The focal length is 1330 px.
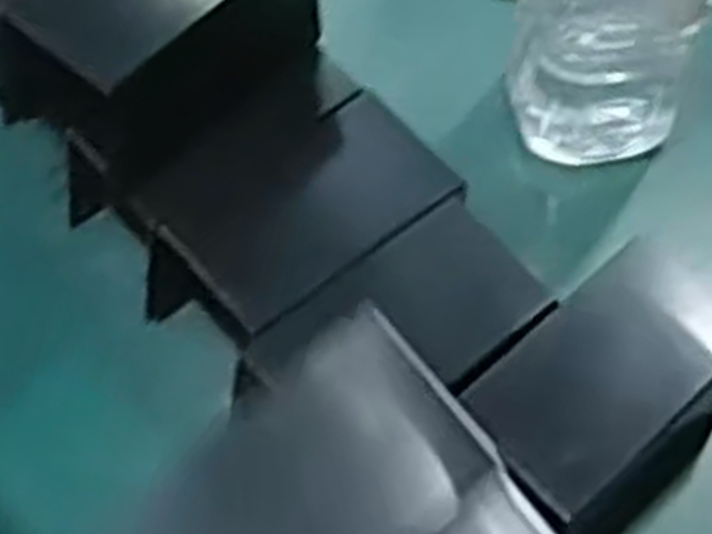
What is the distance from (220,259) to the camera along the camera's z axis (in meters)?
0.460

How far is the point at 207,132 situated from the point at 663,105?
189 millimetres

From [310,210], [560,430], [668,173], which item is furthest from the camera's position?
[668,173]

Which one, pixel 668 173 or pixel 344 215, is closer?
pixel 344 215

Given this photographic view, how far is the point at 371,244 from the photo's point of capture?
0.460 m

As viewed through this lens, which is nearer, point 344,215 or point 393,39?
point 344,215

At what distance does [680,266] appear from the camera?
1.673 feet

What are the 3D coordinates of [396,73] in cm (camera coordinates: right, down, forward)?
(1.7, -8.2, 55.8)

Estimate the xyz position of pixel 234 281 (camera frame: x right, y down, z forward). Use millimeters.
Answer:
(-41, 5, 456)

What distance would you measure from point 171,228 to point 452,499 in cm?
13.3

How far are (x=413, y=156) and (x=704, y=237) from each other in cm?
13.0

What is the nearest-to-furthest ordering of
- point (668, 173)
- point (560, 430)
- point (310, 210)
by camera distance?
point (560, 430), point (310, 210), point (668, 173)

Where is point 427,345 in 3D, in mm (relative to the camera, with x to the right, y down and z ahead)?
(24, 26, 441)

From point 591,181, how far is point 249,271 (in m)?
0.157

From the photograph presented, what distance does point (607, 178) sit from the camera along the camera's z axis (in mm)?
538

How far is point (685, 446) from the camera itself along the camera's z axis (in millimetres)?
471

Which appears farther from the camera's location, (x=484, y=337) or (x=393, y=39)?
(x=393, y=39)

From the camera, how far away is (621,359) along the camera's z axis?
0.434 meters

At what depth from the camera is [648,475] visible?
0.462m

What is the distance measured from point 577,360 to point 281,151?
132mm

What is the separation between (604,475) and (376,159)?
0.457 feet

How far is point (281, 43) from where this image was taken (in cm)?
48.2

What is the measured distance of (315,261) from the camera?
18.04 inches
